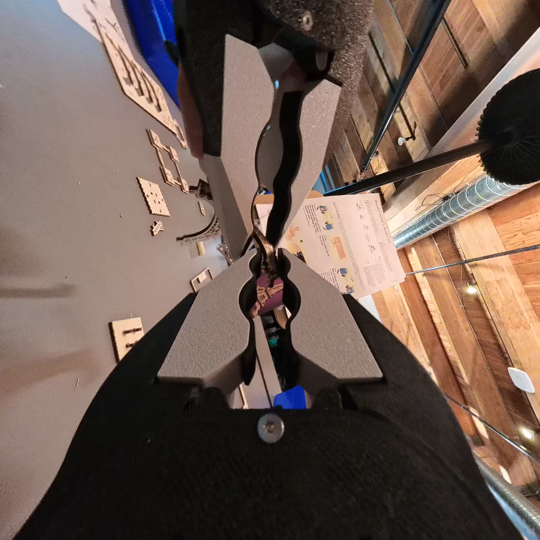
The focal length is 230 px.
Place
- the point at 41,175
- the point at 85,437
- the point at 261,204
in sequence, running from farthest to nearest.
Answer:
the point at 261,204 > the point at 41,175 > the point at 85,437

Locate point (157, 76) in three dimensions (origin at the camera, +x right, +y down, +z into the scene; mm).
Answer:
(-233, -401, 470)

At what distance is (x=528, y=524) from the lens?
2.738 metres

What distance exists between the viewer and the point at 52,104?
7.48 inches

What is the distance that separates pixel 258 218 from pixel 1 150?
16.25 inches

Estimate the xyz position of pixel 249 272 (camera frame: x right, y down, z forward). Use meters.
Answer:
(-0.010, 0.001, 0.107)

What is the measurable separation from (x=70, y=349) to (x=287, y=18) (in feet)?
0.681

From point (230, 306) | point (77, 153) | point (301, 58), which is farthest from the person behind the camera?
point (77, 153)

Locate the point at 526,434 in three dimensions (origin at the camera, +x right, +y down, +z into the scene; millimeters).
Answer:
(3528, 2273, 3121)

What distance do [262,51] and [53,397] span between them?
0.214m

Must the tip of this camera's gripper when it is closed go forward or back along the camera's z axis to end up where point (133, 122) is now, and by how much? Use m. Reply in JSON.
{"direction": "forward", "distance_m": 0.162}

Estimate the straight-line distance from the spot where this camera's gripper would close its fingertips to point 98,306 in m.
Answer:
0.140

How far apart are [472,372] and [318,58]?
5.339 metres

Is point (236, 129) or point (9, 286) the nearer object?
point (236, 129)

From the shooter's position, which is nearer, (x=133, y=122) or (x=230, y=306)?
(x=230, y=306)

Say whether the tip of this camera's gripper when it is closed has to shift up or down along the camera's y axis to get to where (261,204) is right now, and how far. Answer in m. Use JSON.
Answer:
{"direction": "up", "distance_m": 0.144}

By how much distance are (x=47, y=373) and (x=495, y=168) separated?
1.513 metres

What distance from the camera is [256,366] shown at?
1.735 feet

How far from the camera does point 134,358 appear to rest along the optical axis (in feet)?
0.224

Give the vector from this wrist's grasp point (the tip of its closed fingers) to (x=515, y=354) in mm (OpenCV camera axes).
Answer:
(2946, 1026, 2567)

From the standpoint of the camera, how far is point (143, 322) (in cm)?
21.5

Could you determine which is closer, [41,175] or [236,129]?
[236,129]

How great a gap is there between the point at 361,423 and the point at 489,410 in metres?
5.586

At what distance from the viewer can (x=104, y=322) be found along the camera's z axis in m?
0.175

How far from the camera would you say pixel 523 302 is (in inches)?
107.80

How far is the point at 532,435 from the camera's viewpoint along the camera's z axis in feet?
9.995

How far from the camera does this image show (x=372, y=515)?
39 mm
